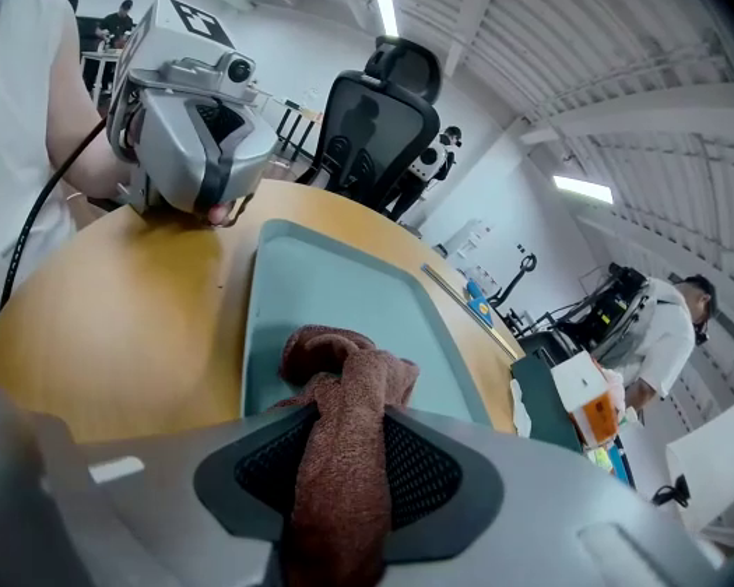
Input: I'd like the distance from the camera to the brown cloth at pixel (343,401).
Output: About 0.09 meters.
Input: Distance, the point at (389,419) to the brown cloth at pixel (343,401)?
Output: About 0.02 meters.
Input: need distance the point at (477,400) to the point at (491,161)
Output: About 4.28 meters.
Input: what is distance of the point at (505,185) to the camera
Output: About 3.23 meters.
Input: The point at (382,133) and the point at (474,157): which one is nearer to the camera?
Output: The point at (382,133).
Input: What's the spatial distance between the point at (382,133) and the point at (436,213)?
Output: About 3.43 meters.
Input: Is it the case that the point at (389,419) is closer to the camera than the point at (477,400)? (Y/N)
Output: Y.
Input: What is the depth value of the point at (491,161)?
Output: About 3.10 meters.
